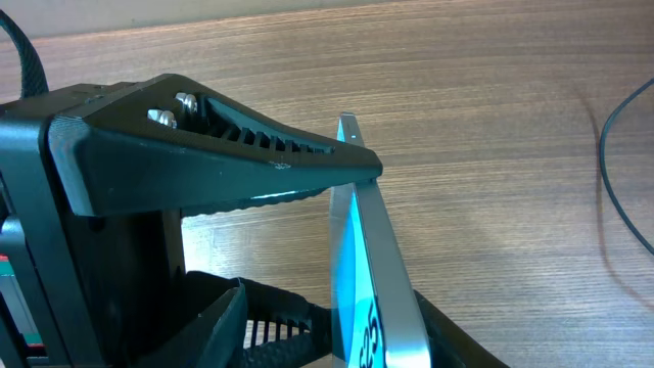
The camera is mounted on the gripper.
point-to-point distance the spot at pixel 516,149–the spot at pixel 158,155 (cm) = 36.8
point-to-point distance the spot at pixel 218,147–the spot at pixel 417,243 (cm) = 27.4
point-to-point distance the spot at pixel 101,37–the spot at pixel 614,191 (cm) = 63.6
the spot at pixel 601,50 range from camera (cm) = 39.0
distance camera to the spot at pixel 614,191 (cm) = 32.7
the spot at pixel 218,147 distance from viewpoint (cm) = 8.0
farther from lens, the spot at pixel 417,243 or the spot at pixel 101,37 = spot at pixel 101,37
nearer item, the spot at pixel 516,149 vs the spot at pixel 158,155 = spot at pixel 158,155
